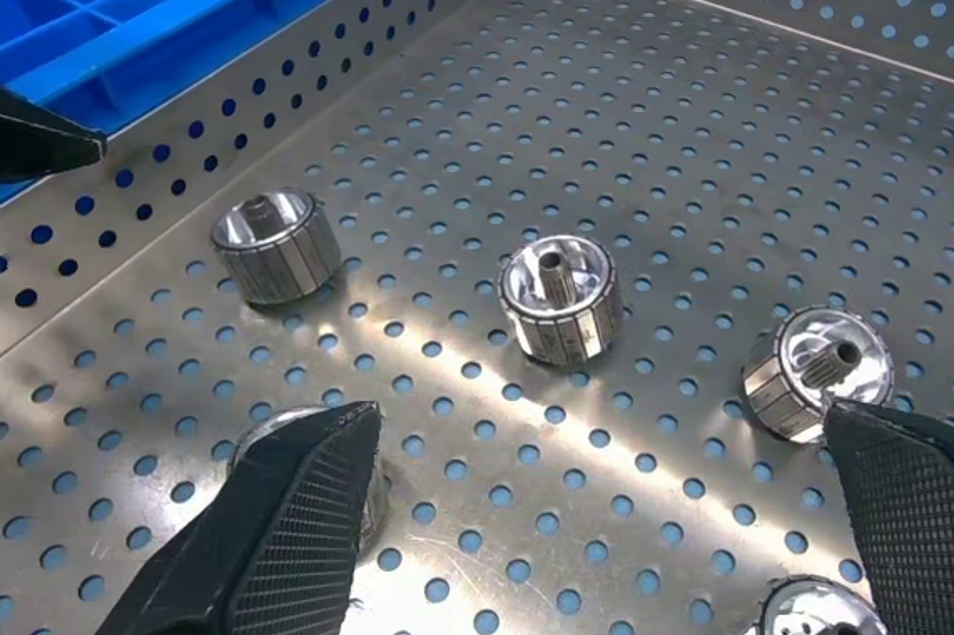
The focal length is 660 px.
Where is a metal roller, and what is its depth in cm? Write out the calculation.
Location: (276, 246)
Edge pixels: (229, 271), (328, 221)
Size in the image = sqrt((328 - 229)**2 + (271 - 221)**2) = 111 px
True size ~ 3.7 cm
Distance from the camera = focal length * true size / size in the image = 660 * 3.7 / 111 = 22.0 cm
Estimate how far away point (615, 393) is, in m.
0.224
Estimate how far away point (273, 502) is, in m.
0.068
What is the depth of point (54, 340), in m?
0.228
